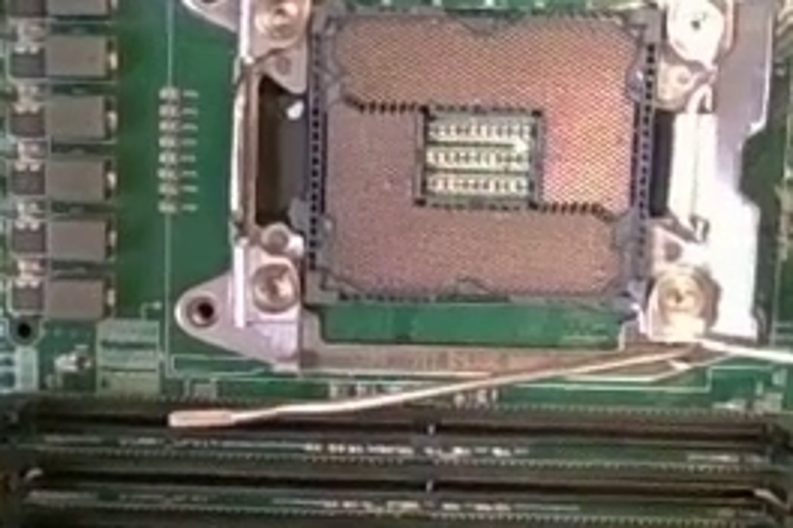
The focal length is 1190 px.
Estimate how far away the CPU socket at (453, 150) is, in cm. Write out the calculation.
Real span ≈ 8.4 cm
Endpoints: (234, 148), (741, 153)
Apparent span = √((741 - 234)² + (153 - 148)²) = 507 px
Distance from the camera = focal length · real span / apparent span = 1190 · 8.4 / 507 = 19.7 cm
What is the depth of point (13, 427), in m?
0.20
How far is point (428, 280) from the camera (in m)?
0.20
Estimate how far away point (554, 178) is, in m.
0.20
